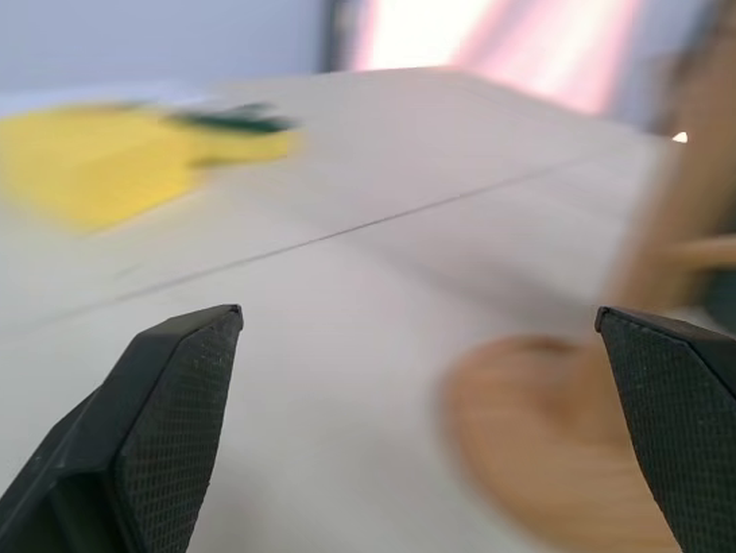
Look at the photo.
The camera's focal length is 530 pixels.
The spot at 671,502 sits 7.6 centimeters from the camera.
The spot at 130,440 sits 5.9 centimeters from the camera.
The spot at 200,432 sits 7.9 centimeters from the camera.
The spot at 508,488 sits 18.8 centimeters from the camera.
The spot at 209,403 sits 8.4 centimeters from the camera.
